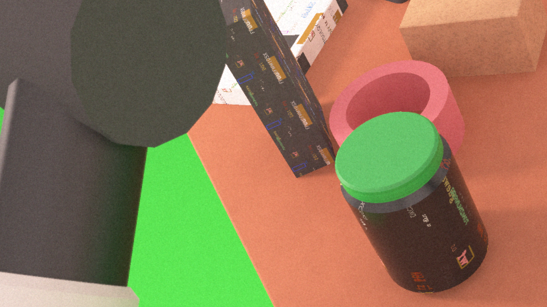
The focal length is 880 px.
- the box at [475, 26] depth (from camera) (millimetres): 761
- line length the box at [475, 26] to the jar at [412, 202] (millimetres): 236
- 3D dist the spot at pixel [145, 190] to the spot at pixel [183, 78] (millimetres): 2033
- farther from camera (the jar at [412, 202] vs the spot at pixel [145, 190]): spot at pixel [145, 190]
